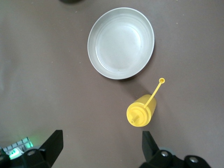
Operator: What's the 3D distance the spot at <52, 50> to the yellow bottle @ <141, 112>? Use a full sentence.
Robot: The yellow bottle @ <141, 112> lies at a distance from the spot at <52, 50> of about 41.5cm.
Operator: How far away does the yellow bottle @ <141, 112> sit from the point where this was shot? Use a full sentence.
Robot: The distance between the lens and the yellow bottle @ <141, 112> is 24.5cm.
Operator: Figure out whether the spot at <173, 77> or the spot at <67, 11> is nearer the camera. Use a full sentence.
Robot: Measured from the camera, the closer of the spot at <67, 11> and the spot at <173, 77> is the spot at <173, 77>.
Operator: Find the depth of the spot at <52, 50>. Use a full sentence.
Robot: The camera sees the spot at <52, 50> at a depth of 50.0cm.
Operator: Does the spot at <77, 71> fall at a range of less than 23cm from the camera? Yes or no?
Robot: no
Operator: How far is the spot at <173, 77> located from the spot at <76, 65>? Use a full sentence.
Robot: The direct distance between the spot at <173, 77> and the spot at <76, 65> works out to 31.2cm.
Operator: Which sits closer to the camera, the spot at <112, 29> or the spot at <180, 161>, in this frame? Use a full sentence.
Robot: Measured from the camera, the closer of the spot at <112, 29> and the spot at <180, 161> is the spot at <180, 161>.
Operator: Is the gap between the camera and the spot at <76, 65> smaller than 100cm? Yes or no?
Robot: yes
